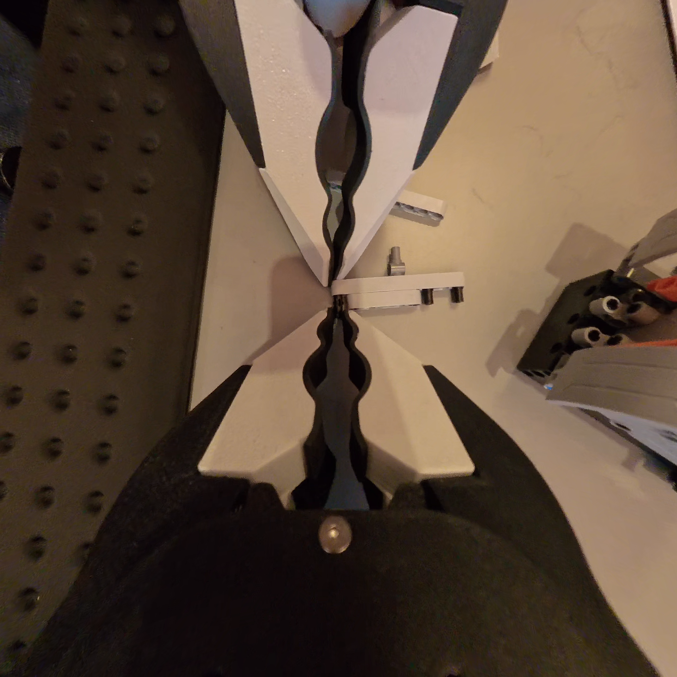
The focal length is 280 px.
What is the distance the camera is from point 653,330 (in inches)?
4.39

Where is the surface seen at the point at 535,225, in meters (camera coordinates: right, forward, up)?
(0.111, 0.160, 0.064)

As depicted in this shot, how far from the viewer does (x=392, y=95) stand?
0.09 m

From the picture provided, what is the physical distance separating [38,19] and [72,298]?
0.662 ft

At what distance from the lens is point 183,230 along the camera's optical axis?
0.15 metres

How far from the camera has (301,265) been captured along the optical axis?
0.16 m

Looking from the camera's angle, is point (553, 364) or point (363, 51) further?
point (553, 364)

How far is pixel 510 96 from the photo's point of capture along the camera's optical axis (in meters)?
0.17

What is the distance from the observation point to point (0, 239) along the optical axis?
0.511ft

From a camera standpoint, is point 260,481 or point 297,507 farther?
point 297,507

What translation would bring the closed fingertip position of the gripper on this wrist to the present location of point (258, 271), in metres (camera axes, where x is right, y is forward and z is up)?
(-0.045, 0.007, 0.023)

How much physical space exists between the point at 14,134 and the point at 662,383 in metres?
0.32

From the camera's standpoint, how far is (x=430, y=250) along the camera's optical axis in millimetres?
160

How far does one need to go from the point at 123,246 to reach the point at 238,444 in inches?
5.09

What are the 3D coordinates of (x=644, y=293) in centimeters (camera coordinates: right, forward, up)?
(13.1, 12.2, 1.9)

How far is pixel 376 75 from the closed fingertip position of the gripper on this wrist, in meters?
0.09

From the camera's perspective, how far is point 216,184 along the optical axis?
0.16 metres

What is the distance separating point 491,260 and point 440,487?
0.456 ft

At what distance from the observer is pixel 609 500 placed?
0.14m

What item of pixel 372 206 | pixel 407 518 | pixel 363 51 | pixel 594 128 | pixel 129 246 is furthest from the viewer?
pixel 594 128

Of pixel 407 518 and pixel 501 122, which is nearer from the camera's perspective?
pixel 407 518

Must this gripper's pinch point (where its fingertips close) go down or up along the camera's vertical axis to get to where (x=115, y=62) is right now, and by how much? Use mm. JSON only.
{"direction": "up", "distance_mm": 130}

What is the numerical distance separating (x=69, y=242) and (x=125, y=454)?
0.352 feet

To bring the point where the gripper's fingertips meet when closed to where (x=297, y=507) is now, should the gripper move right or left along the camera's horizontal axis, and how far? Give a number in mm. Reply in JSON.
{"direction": "left", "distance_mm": 22}

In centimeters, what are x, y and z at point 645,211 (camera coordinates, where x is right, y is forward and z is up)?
(17.2, 15.9, 7.1)

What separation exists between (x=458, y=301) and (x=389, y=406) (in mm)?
96

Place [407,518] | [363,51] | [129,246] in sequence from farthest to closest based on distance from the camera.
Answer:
[129,246] → [363,51] → [407,518]
